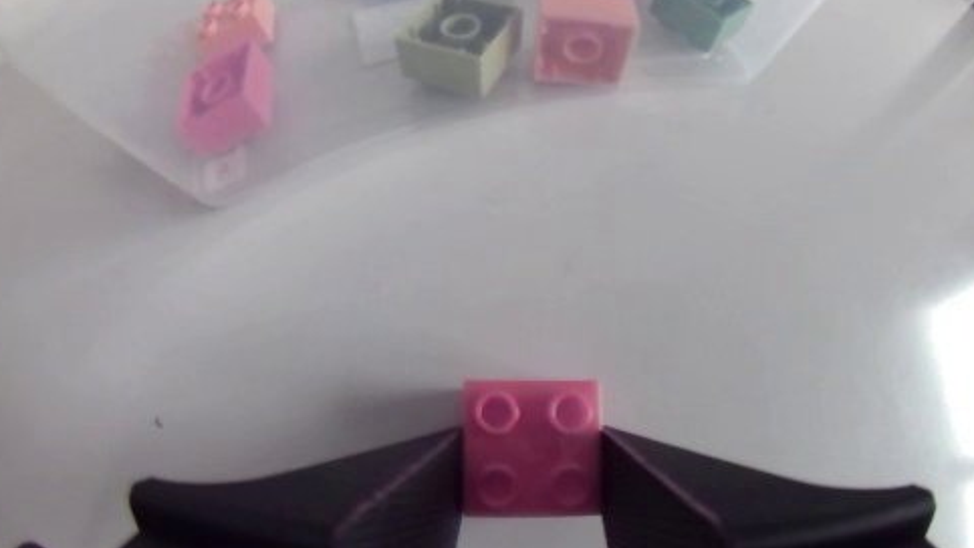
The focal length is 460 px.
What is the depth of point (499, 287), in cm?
12.8
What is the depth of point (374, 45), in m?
0.15
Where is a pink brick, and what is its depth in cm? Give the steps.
Pixel: (531, 418)
Edges: (532, 381), (532, 514)
Span in the image = 514 - 381 = 133 px
True span: about 3.1 cm
Distance from the camera = focal length * true span / span in the image = 460 * 3.1 / 133 = 10.7 cm
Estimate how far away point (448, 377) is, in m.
0.12
